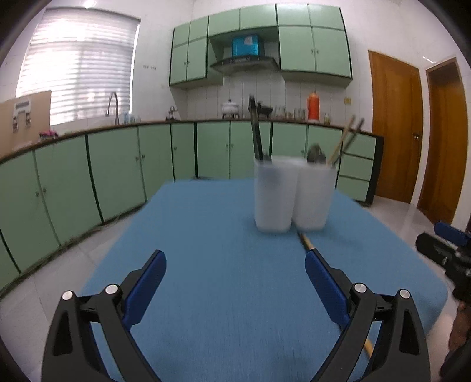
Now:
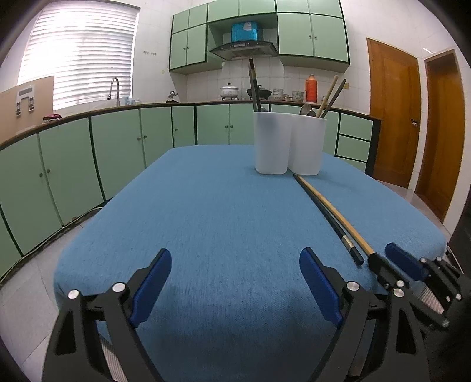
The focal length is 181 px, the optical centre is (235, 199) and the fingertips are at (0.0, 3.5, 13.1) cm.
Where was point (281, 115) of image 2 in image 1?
[285, 169]
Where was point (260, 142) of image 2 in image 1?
[262, 197]
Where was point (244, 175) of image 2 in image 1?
[243, 233]
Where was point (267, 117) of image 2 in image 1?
[270, 171]
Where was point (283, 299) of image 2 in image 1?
out of view
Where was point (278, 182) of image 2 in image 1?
[280, 244]
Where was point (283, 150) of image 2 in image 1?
[286, 205]
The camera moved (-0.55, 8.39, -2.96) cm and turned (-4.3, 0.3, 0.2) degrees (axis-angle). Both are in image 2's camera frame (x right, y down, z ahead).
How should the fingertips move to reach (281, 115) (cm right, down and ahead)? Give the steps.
Same point in image 1: (285, 169)
Lens distortion: too large to triangulate
Estimated depth ≈ 29.6 cm
Right of the camera ≈ 8.4 cm
Down from the camera ≈ -15.4 cm
Offset = (right, down, depth) - fingertips = (8.4, -15.4, 29.6) - (0.0, 3.5, 13.1) = (8.4, -18.9, 16.5) cm
Between the fingers? no
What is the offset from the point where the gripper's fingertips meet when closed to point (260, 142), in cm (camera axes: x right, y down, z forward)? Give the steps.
Same point in image 1: (262, 197)
Lens distortion: too large to triangulate
Estimated depth ≈ 33.0 cm
Right of the camera ≈ 4.8 cm
Down from the camera ≈ -11.1 cm
Offset = (right, down, depth) - fingertips = (4.8, -11.1, 33.0) - (0.0, 3.5, 13.1) = (4.8, -14.6, 19.9) cm
Between the fingers? no
